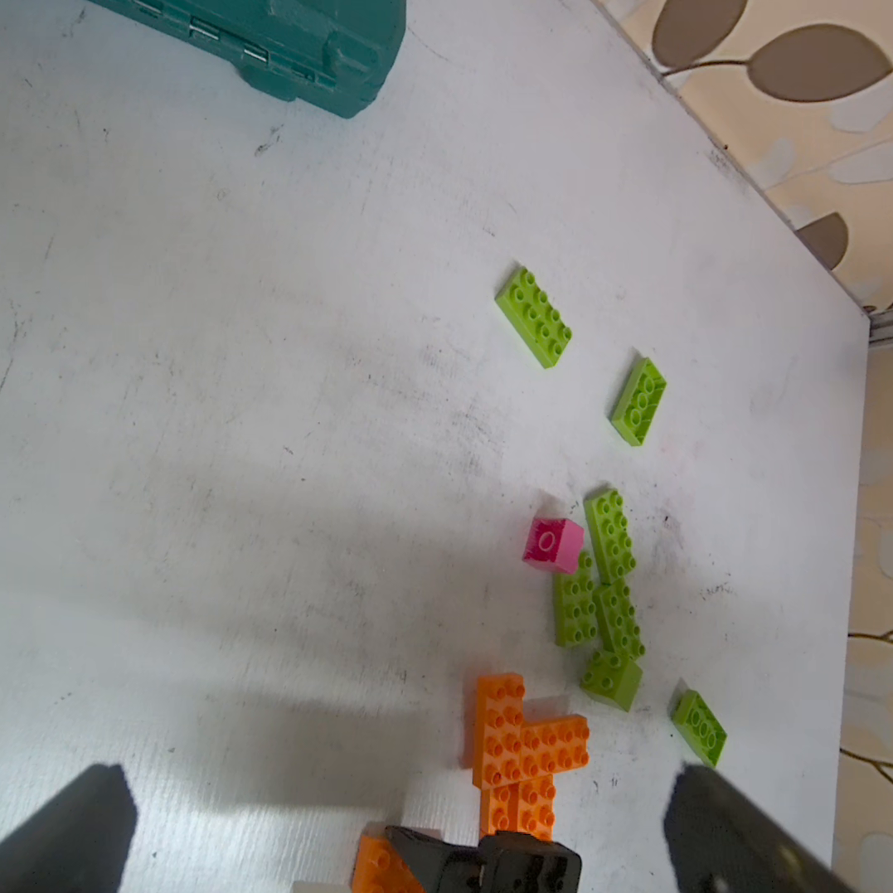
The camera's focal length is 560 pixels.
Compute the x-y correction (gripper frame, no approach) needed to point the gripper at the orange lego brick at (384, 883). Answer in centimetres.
It's 0.9 centimetres to the left and 24.1 centimetres down.
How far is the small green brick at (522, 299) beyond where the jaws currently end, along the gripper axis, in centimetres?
33.1 centimetres.
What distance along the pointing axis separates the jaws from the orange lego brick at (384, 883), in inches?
4.7 inches from the fingertips.
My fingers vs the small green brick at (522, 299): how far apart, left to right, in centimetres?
Around 8.4 centimetres to the right.
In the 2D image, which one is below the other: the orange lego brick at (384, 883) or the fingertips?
The orange lego brick at (384, 883) appears below the fingertips in the 2D image.
